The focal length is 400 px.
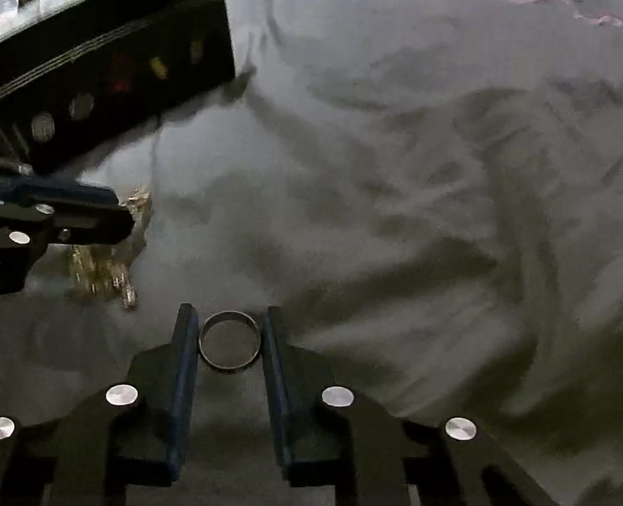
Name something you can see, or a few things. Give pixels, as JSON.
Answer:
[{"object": "plain metal ring", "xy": [230, 340]}]

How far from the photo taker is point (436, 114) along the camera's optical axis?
18.6 cm

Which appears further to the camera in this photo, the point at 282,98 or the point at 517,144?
the point at 282,98

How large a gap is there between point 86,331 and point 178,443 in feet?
0.31

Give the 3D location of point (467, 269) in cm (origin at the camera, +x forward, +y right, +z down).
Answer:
(14.6, 5.9, 0.7)

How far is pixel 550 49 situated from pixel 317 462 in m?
0.31

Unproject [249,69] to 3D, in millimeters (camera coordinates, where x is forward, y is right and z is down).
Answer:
(252, -39, -124)

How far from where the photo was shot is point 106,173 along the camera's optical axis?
0.641ft

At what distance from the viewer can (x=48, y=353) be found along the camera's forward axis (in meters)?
0.13

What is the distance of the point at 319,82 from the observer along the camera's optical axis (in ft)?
0.75

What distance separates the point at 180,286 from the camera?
152mm

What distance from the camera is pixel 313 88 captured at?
0.23m

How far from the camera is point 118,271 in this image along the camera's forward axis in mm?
156

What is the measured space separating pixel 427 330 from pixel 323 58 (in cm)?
19.2

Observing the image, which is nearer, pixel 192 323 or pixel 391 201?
pixel 192 323

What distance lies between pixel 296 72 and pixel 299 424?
219mm

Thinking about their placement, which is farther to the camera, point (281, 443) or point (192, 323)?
point (192, 323)

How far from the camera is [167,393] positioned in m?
0.08
